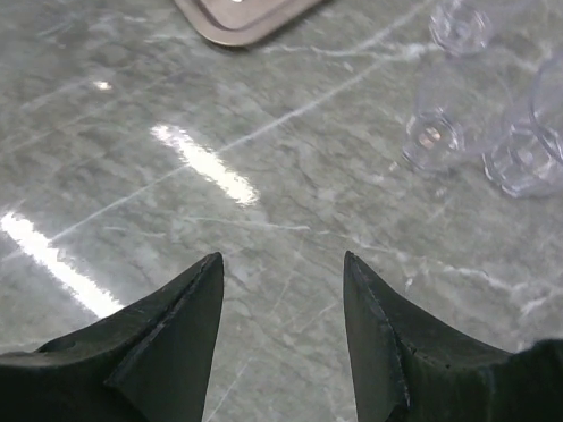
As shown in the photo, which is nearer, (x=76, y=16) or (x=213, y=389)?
(x=213, y=389)

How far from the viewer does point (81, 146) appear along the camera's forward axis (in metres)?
0.347

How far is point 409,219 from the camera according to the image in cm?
33.1

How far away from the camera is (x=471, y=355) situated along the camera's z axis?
6.7 centimetres

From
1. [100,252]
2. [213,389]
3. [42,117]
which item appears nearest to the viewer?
[213,389]

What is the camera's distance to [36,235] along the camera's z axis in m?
0.334

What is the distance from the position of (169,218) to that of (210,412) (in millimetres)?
140

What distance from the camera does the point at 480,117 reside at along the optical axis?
345 mm

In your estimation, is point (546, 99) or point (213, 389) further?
point (546, 99)

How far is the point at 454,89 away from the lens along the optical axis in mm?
350

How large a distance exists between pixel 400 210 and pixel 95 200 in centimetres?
22.8

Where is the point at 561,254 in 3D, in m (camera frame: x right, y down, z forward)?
(0.209, 0.033, 0.324)

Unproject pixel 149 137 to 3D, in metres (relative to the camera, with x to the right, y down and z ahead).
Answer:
(-0.102, -0.056, 0.347)

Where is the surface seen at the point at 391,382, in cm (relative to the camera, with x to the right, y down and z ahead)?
(1.7, 2.7, 6.9)

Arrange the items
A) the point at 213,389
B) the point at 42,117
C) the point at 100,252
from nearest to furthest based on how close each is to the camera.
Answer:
the point at 213,389
the point at 100,252
the point at 42,117

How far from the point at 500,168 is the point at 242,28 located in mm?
231

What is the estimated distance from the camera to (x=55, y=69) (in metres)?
0.360

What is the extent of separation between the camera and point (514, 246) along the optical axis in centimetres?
32.6

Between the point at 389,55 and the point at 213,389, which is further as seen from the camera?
the point at 389,55

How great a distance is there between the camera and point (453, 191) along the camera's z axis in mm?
335

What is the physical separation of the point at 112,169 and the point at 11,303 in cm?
11.9

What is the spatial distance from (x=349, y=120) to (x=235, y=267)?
5.58 inches

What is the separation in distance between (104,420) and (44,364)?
1.2 centimetres
